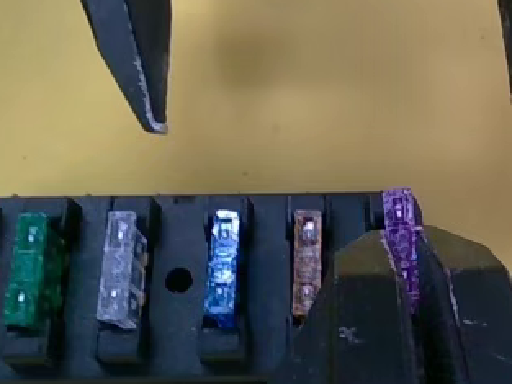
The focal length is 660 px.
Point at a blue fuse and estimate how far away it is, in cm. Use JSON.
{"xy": [223, 262], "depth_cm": 10.7}
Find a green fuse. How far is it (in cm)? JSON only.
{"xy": [30, 301], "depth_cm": 10.5}
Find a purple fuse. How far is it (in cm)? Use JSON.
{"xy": [398, 200], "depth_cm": 11.5}
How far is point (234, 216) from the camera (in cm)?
11.3
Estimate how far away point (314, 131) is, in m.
0.154
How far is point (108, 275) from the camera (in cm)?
10.7
